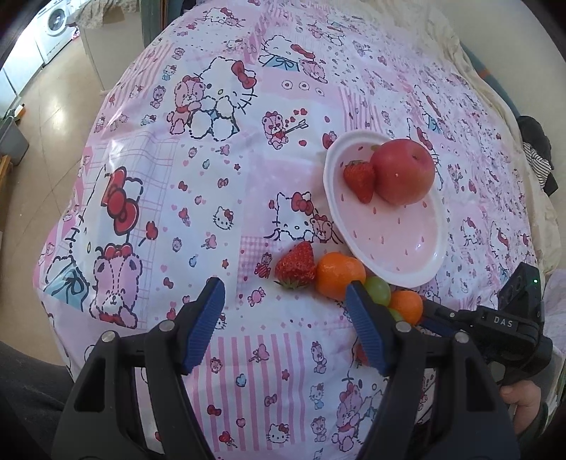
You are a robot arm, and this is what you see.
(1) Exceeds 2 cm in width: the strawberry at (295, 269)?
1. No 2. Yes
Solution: 2.
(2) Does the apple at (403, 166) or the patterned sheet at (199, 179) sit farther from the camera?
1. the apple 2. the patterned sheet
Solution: 1.
